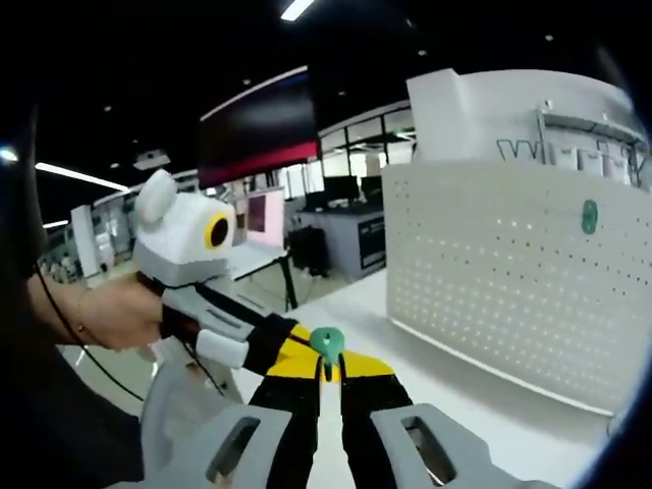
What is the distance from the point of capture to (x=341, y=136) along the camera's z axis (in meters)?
4.476

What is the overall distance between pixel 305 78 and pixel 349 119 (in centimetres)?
422.9

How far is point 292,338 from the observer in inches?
5.99

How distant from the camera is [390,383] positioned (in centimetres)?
7.2

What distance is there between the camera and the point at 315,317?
57.9cm

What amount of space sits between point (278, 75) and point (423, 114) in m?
2.485

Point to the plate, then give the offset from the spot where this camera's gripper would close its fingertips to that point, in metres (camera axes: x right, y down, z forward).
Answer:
(509, 275), offset (0.266, -0.020, 0.118)

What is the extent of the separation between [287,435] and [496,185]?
0.351 meters

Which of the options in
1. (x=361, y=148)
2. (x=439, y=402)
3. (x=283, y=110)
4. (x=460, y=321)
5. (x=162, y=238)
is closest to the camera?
(x=162, y=238)

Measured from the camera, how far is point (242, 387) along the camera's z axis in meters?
0.345

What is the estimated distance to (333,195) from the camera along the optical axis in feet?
9.889

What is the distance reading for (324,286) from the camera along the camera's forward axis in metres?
2.557

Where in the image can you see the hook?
[589,216]

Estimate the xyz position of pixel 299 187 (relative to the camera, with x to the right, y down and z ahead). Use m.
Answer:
(-0.840, -1.754, 5.670)

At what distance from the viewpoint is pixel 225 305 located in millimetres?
150

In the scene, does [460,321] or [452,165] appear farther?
[460,321]

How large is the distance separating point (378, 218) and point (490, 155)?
1.698 meters

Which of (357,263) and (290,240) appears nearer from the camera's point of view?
(357,263)

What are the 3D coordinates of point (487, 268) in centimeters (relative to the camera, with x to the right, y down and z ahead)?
(25.3, 2.6, 28.0)
